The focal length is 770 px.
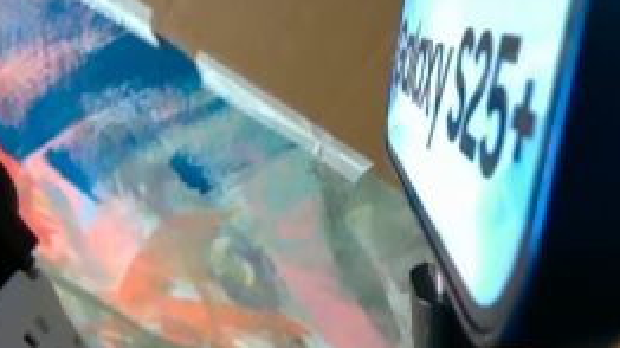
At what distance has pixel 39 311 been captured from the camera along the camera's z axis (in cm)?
34.2

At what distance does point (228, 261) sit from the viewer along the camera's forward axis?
109.4 cm

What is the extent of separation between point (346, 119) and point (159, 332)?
1.651ft

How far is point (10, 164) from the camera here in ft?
3.53

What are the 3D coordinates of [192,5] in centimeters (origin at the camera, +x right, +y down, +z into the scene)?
(-12.2, -18.3, 87.7)

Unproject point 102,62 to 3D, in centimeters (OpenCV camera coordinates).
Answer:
(-23.9, -13.1, 96.7)

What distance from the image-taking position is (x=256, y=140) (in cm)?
97.8

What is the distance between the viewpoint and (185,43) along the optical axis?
0.90 meters

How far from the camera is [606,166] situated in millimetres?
48

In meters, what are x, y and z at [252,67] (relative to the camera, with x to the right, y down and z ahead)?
(-0.061, -0.120, 0.898)

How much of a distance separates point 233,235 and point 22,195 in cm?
28.6

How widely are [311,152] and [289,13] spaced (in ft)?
0.62

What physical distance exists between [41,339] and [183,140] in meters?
0.67

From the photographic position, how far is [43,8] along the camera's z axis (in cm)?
94.5

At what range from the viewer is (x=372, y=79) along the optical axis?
864mm

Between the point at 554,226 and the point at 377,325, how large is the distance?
1.07m

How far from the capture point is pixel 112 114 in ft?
3.29
